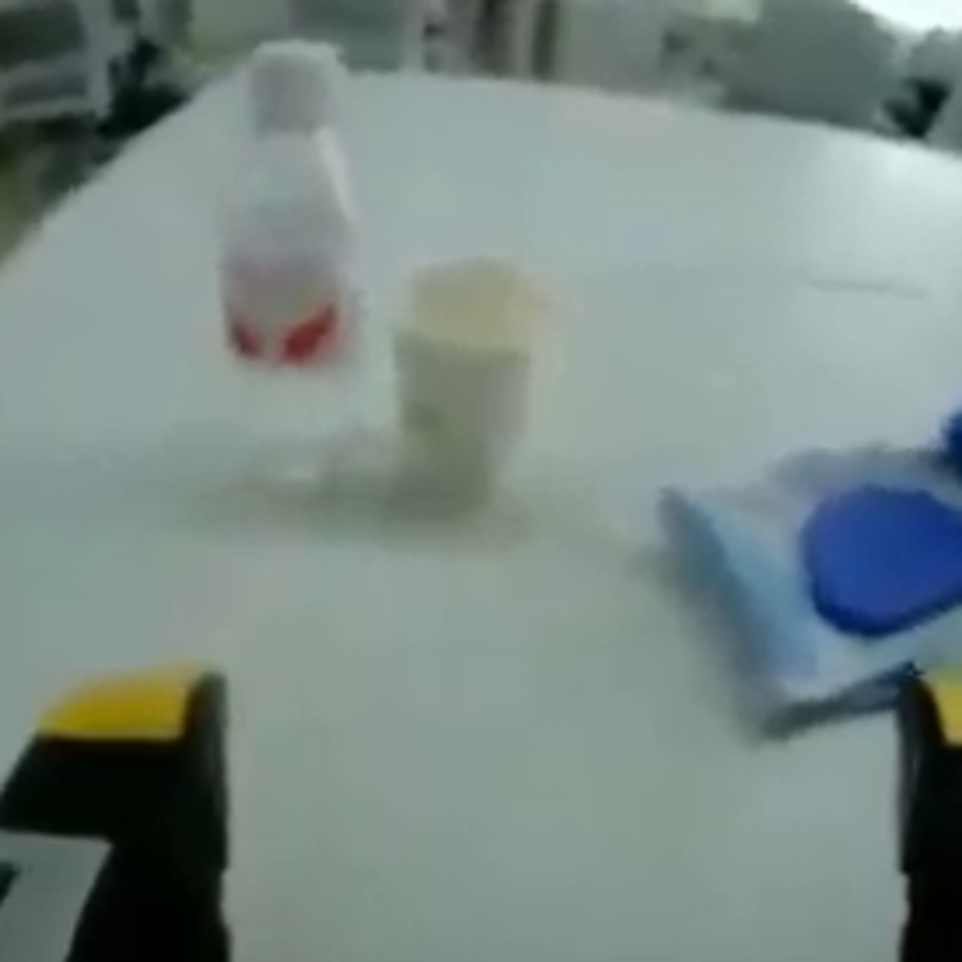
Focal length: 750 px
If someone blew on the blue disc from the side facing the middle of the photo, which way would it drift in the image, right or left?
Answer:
right
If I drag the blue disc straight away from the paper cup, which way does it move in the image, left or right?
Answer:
right
